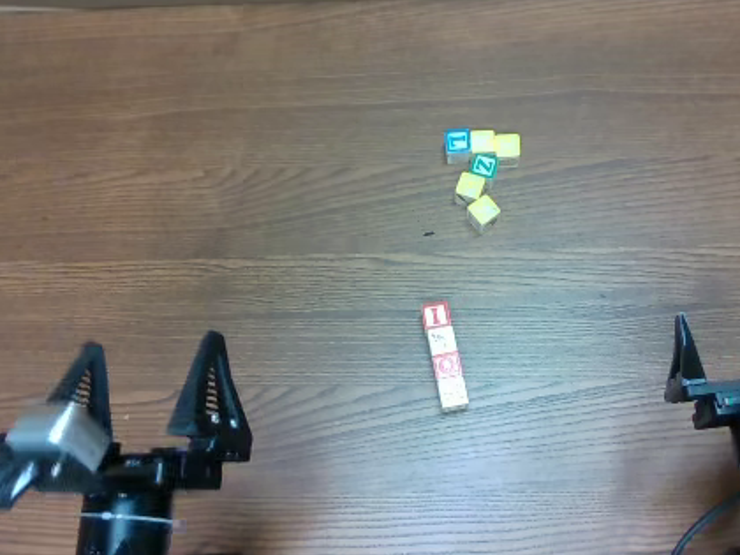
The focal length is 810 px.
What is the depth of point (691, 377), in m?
0.69
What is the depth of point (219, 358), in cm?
55.2
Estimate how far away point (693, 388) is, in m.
0.68
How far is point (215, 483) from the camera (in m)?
0.54
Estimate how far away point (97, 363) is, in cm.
58.4
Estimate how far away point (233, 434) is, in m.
0.53
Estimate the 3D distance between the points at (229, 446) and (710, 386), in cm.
40.5
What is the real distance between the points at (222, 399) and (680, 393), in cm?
38.6
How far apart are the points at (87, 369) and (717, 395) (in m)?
0.50
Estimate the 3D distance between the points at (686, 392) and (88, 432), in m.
0.48
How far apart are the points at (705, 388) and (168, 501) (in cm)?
44.0
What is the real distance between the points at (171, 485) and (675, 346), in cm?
45.8
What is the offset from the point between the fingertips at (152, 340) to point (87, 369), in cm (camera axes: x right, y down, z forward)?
-4.8, 2.0, 0.3
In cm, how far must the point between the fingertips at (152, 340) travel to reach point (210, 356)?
5.2
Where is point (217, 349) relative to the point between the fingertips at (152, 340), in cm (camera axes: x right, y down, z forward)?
5.1, 0.4, -1.8
